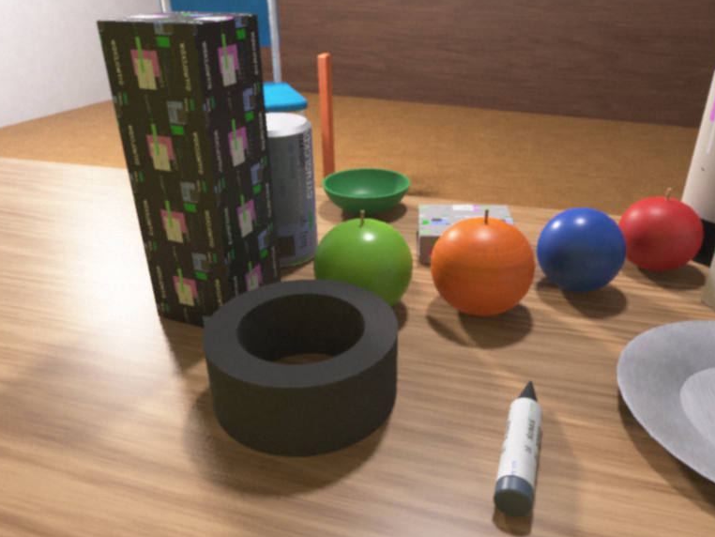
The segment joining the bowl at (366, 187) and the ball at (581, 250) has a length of 29.0 cm.
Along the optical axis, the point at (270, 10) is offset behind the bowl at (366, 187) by 155.8 cm.
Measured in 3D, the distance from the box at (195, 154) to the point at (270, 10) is 207.4 cm.
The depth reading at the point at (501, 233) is 41.3 cm.
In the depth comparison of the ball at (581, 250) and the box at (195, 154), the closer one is the box.
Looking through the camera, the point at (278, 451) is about 32.1 cm away.
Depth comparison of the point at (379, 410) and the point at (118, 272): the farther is the point at (118, 272).
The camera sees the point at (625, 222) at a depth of 49.2 cm.
